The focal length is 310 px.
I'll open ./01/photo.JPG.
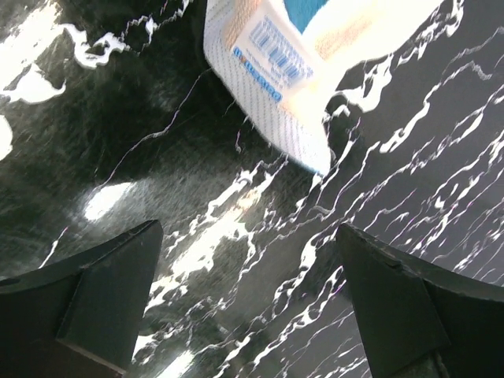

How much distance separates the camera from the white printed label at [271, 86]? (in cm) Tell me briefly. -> Looking through the camera, the white printed label at [271, 86] is about 13.4 cm away.
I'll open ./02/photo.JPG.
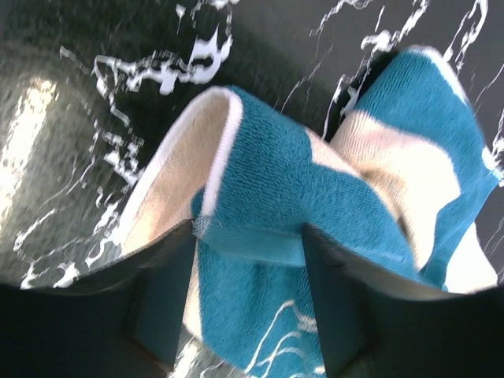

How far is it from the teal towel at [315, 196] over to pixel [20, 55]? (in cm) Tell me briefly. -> Between the teal towel at [315, 196] and pixel [20, 55], the distance is 13.7 cm.
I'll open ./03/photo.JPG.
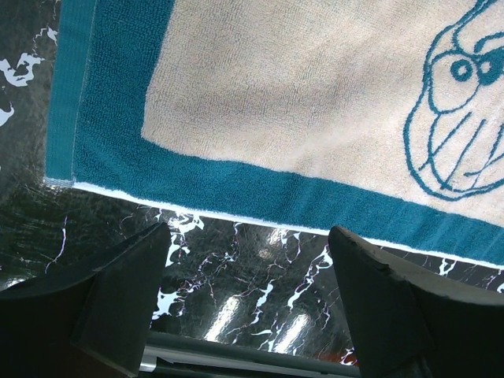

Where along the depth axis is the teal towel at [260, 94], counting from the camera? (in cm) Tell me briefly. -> The teal towel at [260, 94] appears at a camera distance of 21.2 cm.
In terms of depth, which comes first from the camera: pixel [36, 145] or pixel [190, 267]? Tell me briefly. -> Measured from the camera, the closer of pixel [36, 145] and pixel [190, 267] is pixel [36, 145].
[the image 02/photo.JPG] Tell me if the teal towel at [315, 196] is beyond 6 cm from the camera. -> yes
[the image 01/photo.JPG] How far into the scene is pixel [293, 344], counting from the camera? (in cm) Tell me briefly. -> Pixel [293, 344] sits 30.8 cm from the camera.
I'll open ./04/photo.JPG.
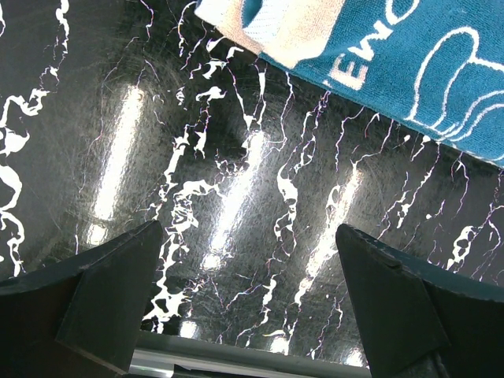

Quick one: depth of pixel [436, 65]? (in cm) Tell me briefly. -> The estimated depth of pixel [436, 65] from the camera is 24.0 cm.
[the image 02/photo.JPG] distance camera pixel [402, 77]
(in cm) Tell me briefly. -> The camera is separated from pixel [402, 77] by 17.8 cm.
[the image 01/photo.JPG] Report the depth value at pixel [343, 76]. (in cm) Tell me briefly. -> The camera is separated from pixel [343, 76] by 19.8 cm.
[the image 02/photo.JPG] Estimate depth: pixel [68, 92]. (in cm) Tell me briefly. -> Measured from the camera, pixel [68, 92] is 13.3 cm away.
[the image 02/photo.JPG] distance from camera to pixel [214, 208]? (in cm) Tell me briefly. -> The distance between the lens and pixel [214, 208] is 13.1 cm.
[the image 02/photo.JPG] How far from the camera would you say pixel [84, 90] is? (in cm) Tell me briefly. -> The estimated depth of pixel [84, 90] from the camera is 13.5 cm.
